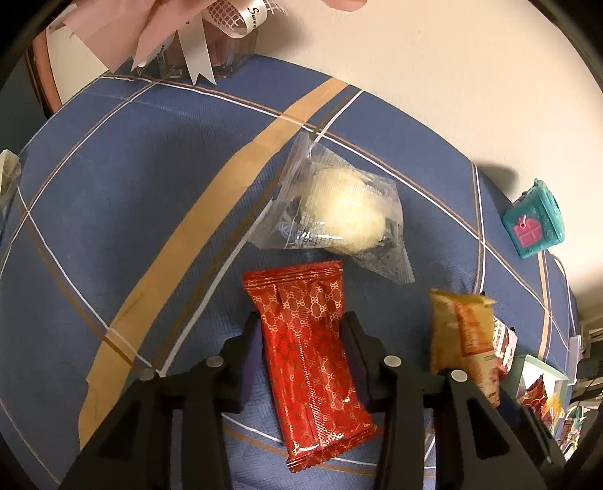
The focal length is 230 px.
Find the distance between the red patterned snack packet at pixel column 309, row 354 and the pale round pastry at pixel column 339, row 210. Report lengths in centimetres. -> 7.6 centimetres
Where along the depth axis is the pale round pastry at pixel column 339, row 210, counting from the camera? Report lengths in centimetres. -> 11.9 centimetres
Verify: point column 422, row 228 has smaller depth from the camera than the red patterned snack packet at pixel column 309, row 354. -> No
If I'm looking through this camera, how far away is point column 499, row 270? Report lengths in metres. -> 0.185 metres
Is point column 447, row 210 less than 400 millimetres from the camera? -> Yes
